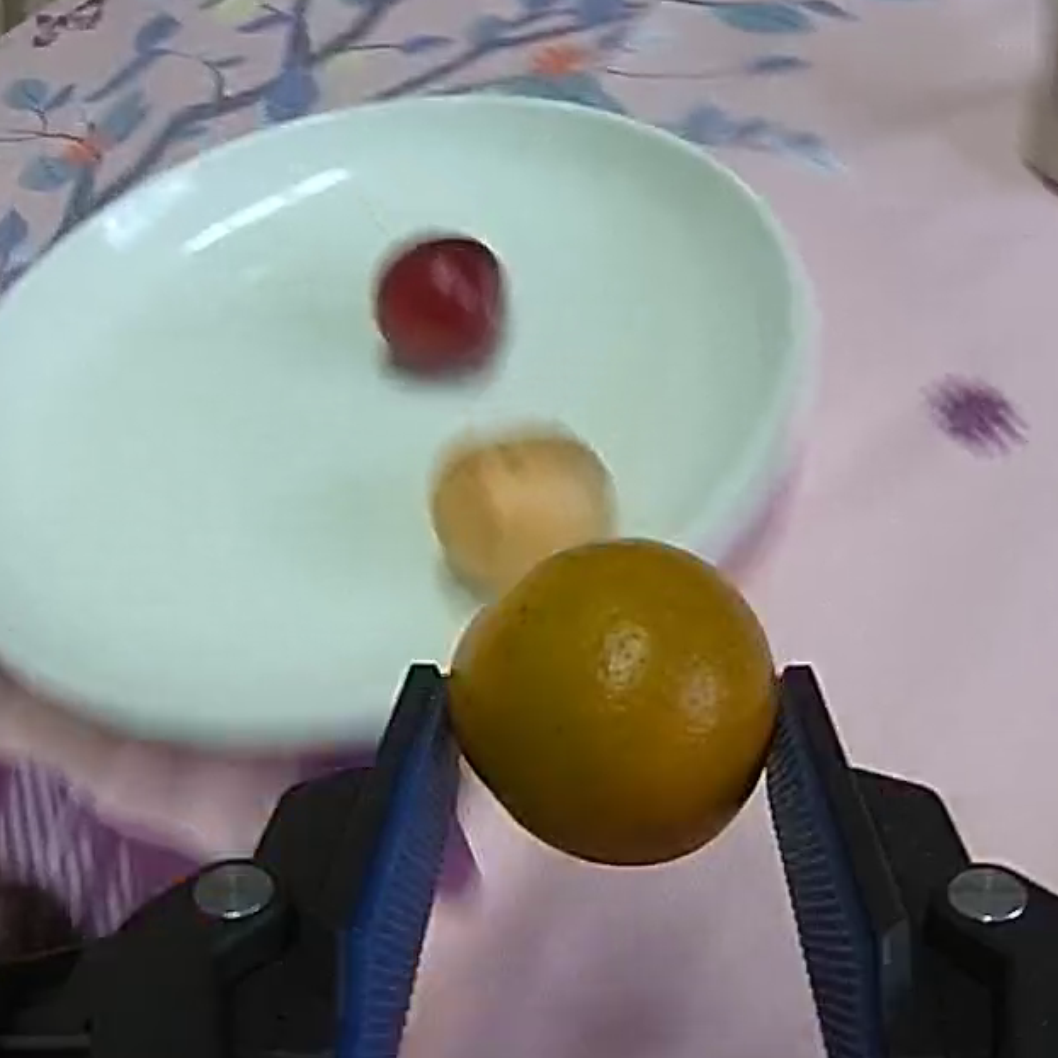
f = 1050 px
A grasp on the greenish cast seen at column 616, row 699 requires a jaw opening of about 3.5 cm.
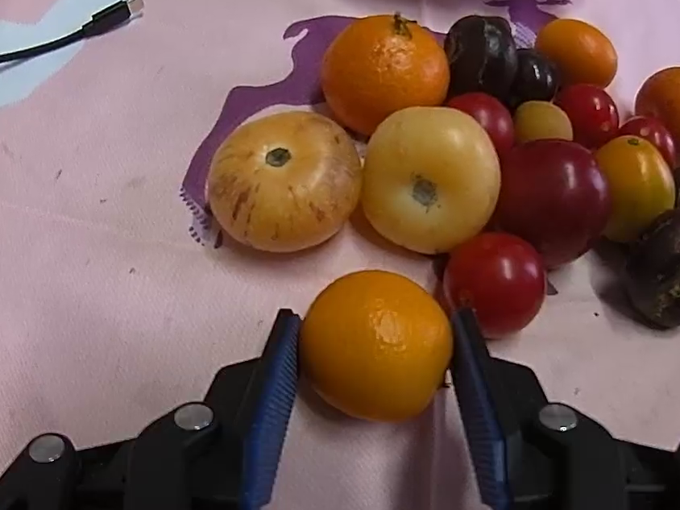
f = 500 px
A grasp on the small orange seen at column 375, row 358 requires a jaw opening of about 3.6 cm.
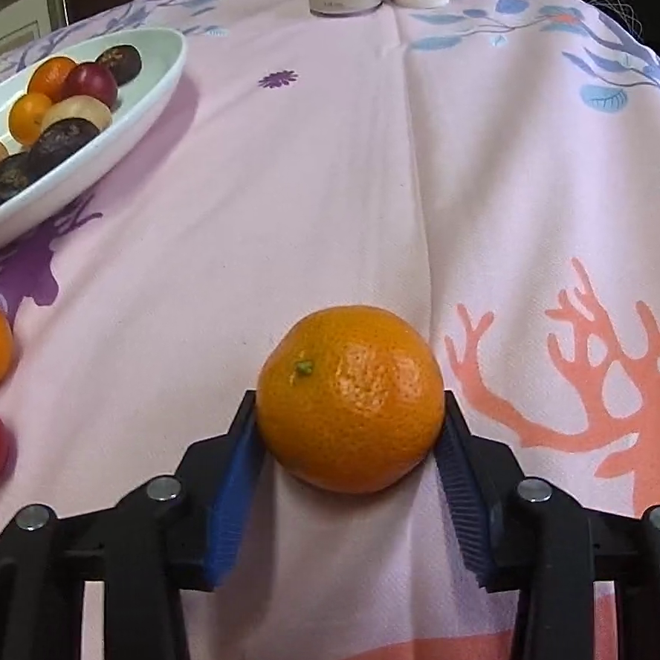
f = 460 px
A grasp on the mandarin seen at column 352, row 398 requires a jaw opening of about 4.5 cm.
